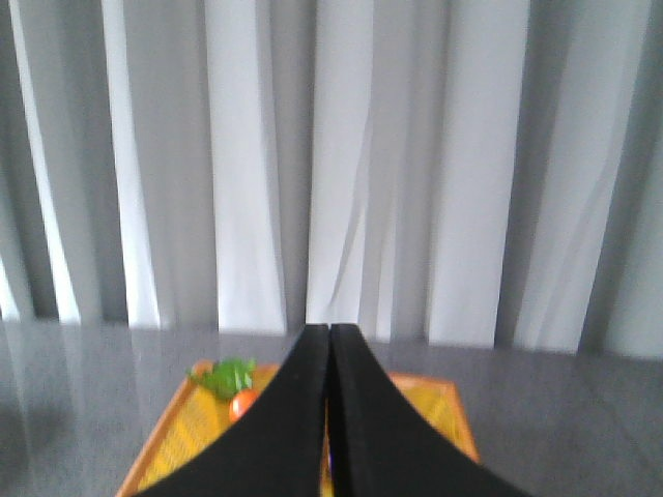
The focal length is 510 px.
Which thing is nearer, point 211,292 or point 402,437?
point 402,437

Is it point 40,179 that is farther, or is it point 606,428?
point 40,179

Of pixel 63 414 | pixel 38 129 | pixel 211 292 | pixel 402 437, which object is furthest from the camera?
pixel 211 292

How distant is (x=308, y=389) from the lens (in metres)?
0.083

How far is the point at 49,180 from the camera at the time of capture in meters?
0.685

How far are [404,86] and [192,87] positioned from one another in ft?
0.900

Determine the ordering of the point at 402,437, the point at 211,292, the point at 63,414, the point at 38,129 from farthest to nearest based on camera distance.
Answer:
the point at 211,292 → the point at 38,129 → the point at 63,414 → the point at 402,437

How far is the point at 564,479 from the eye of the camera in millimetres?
531

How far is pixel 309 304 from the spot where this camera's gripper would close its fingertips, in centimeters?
63.7

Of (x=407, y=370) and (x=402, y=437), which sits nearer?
(x=402, y=437)

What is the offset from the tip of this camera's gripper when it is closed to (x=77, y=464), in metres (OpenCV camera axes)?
(-0.257, 0.199, 0.405)

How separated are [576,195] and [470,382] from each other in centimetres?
27.9

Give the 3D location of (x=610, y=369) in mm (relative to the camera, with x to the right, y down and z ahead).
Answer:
(393, 185, 716)

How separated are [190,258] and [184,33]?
0.308 m

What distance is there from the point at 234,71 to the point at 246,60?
0.021 m

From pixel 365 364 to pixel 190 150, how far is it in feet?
2.149

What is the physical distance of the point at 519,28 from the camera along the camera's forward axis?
59.8 centimetres

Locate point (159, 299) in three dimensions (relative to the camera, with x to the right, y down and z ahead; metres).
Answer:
(-0.247, 0.092, 0.748)

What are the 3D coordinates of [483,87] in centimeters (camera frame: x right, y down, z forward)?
(18.8, -18.1, 62.3)

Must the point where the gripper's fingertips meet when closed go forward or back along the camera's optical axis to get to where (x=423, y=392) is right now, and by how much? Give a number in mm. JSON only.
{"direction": "forward", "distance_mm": 450}

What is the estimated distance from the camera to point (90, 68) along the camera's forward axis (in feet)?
2.220

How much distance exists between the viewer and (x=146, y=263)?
723 millimetres

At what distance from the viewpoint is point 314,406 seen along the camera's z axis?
0.079 m

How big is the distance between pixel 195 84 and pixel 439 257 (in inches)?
15.78

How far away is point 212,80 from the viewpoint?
64.5 centimetres

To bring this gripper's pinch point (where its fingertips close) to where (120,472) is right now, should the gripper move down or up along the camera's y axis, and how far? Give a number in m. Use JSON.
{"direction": "down", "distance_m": 0.203}

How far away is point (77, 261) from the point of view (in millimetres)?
742
